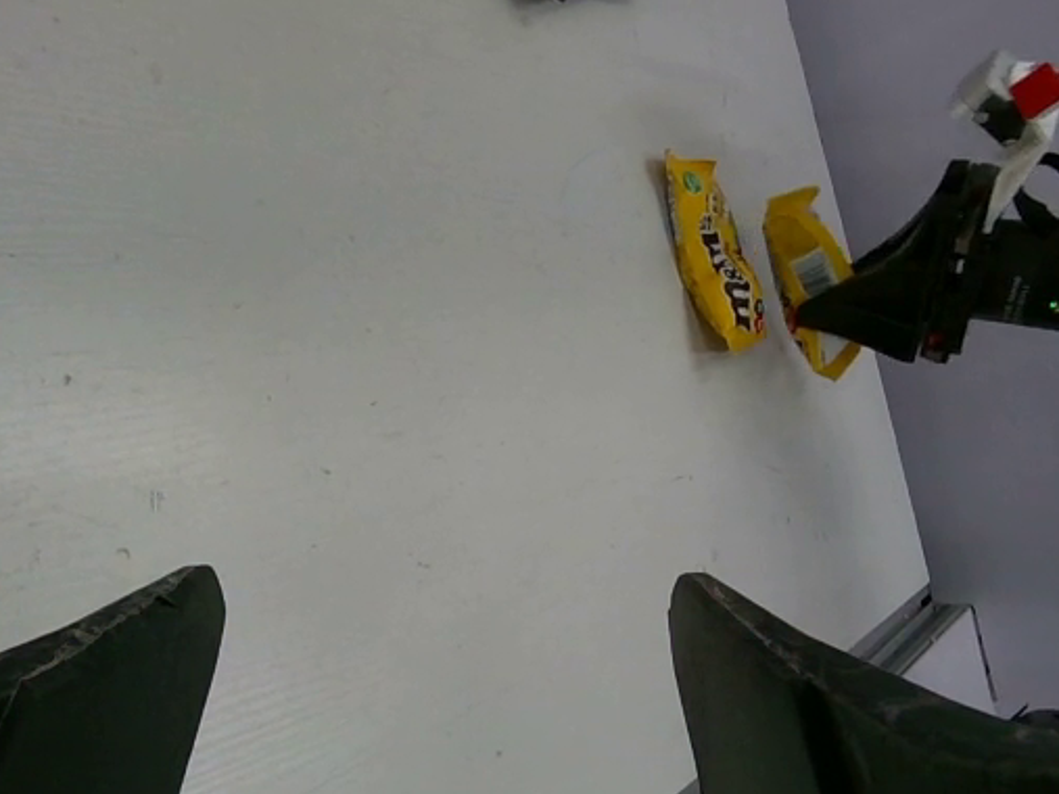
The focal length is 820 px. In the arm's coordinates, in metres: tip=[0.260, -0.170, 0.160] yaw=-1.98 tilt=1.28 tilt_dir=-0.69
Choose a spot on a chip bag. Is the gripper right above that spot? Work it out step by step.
Chip bag: at (721, 281)
Where the gripper would land: (131, 646)
Offset right in the image ~ 0.310 m
Offset up in the image ~ 0.239 m
Image right, in the arm's axes = (cos(yaw), sin(yaw)) = (cos(-1.98), sin(-1.98)) = (-0.398, -0.917)
Image up, in the arm's axes = (-sin(yaw), cos(yaw)) = (0.917, -0.398)
Move = offset right * image right + offset up * image up = 0.310 * (-0.398, -0.917) + 0.239 * (0.917, -0.398) = (0.096, -0.379) m
New position = tip + move = (0.260, -0.170) + (0.096, -0.379) = (0.356, -0.549) m
Distance to move = sqrt(0.096**2 + (-0.379)**2) = 0.391 m
Lined up (within 0.02 m)? 0.391 >= 0.02, so no
